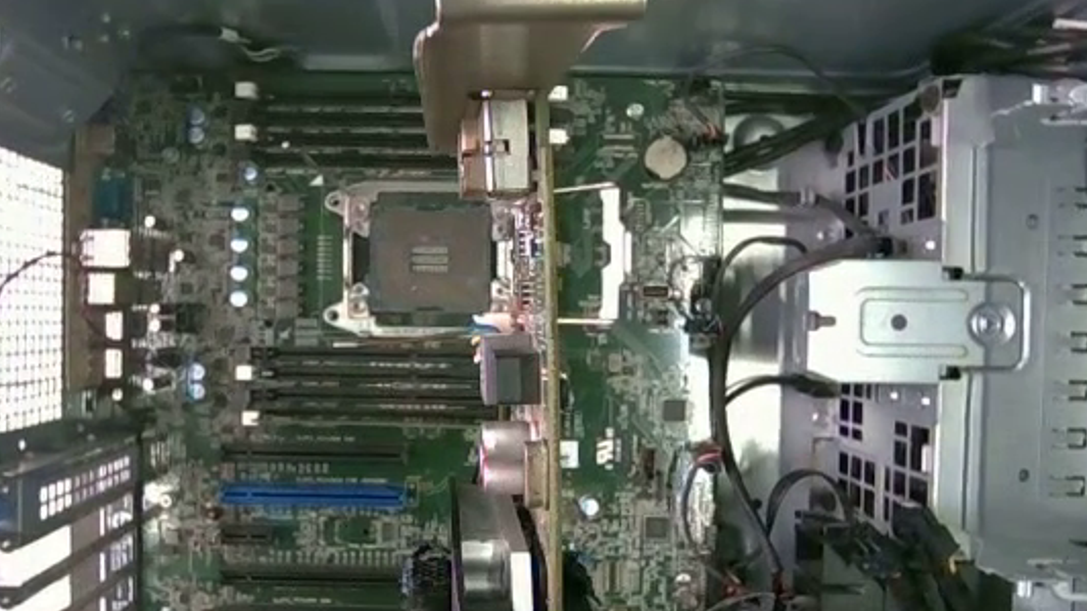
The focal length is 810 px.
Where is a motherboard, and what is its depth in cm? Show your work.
Location: (325, 311)
Edges: (113, 382), (688, 346)
Apparent size = sqrt((688 - 113)**2 + (382 - 346)**2) = 576 px
True size ~ 28.1 cm
Depth = focal length * true size / apparent size = 810 * 28.1 / 576 = 39.5 cm
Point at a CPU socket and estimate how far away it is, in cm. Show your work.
Location: (426, 254)
Edges: (417, 182), (417, 336)
Apparent size = 336 - 182 = 154 px
True size ~ 7.5 cm
Depth = focal length * true size / apparent size = 810 * 7.5 / 154 = 39.4 cm
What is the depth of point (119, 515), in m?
0.376
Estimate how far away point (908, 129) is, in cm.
34.0
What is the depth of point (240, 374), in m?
0.378
